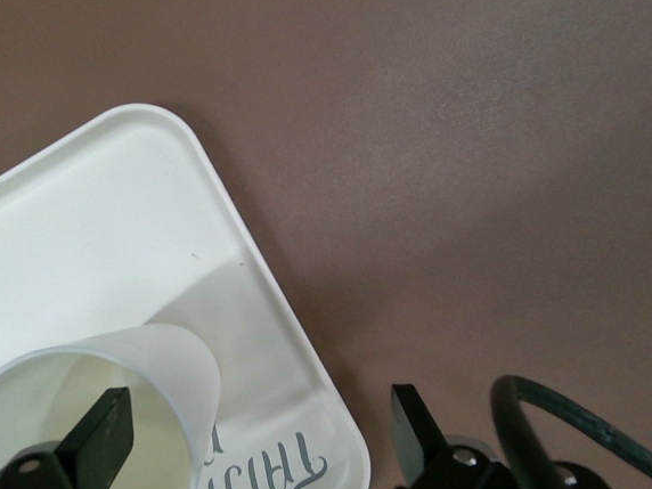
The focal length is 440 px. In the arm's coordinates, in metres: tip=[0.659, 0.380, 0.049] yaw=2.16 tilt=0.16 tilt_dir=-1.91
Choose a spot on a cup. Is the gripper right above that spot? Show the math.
Cup: at (38, 396)
Going straight down, the gripper lands at: (276, 357)
Gap right in the picture: about -0.089 m
Gap up in the picture: about -0.004 m
Picture right, in the arm's axes = (cos(yaw), sin(yaw)) = (cos(2.16), sin(2.16)) = (-0.556, 0.831)
Picture up, in the arm's axes = (-sin(yaw), cos(yaw)) = (-0.831, -0.556)
Move = gap right * picture right + gap up * picture up = -0.089 * (-0.556, 0.831) + (-0.004) * (-0.831, -0.556) = (0.053, -0.072) m
New position = tip + move = (0.659, 0.380) + (0.053, -0.072) = (0.712, 0.308) m
Distance to move = sqrt(0.053^2 + (-0.072)^2) = 0.089 m
Lined up (within 0.02 m)? 0.089 >= 0.02, so no
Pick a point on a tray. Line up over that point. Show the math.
Tray: at (116, 230)
Going straight down, the gripper lands at: (276, 357)
Gap right in the picture: about -0.079 m
Gap up in the picture: about 0.062 m
Picture right, in the arm's axes = (cos(yaw), sin(yaw)) = (cos(2.16), sin(2.16)) = (-0.556, 0.831)
Picture up, in the arm's axes = (-sin(yaw), cos(yaw)) = (-0.831, -0.556)
Move = gap right * picture right + gap up * picture up = -0.079 * (-0.556, 0.831) + 0.062 * (-0.831, -0.556) = (-0.008, -0.100) m
New position = tip + move = (0.659, 0.380) + (-0.008, -0.100) = (0.651, 0.280) m
Distance to move = sqrt((-0.008)^2 + (-0.100)^2) = 0.100 m
Lined up before moving (within 0.02 m)? 0.100 >= 0.02, so no
